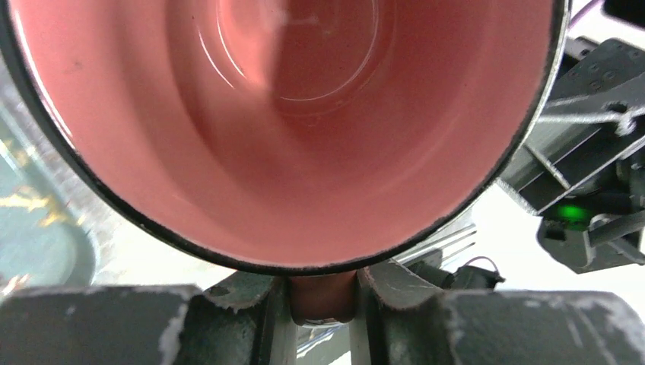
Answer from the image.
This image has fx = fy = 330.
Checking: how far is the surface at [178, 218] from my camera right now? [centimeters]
7.5
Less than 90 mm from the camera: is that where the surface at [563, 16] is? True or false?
True
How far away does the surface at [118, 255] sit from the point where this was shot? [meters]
0.252
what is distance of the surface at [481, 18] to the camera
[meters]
0.084
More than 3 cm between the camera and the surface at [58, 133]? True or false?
True
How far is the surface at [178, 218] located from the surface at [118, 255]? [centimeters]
22.3
